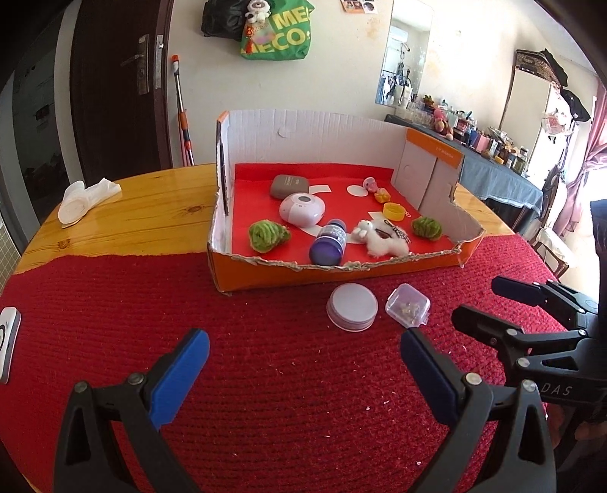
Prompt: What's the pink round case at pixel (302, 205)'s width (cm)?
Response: Approximately 4.4cm.

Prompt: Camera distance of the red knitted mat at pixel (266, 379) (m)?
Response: It's roughly 0.131m from the lens.

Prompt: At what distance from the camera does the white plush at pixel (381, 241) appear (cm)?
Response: Estimated at 21.3cm.

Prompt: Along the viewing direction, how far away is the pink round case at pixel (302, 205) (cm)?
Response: The camera is 22.7cm from the pink round case at pixel (302, 205).

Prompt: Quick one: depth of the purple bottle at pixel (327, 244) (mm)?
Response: Close to 176mm.

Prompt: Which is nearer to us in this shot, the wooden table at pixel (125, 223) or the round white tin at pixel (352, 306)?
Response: The round white tin is closer to the camera.

